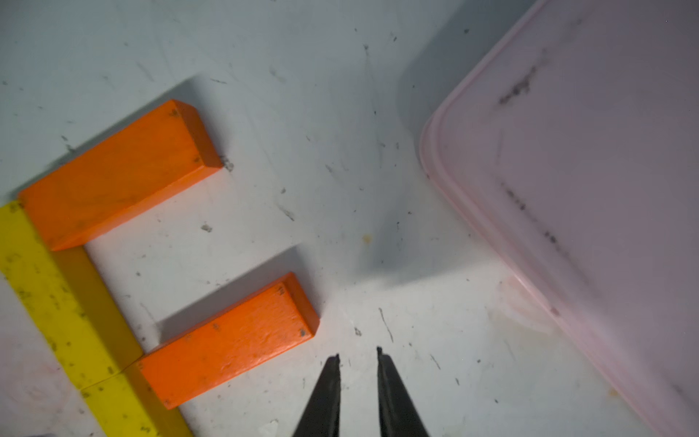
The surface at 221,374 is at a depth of 119 millimetres.
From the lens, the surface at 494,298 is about 115 millimetres away.
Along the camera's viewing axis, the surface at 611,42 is 73 millimetres out.
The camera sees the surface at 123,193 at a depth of 108 millimetres.
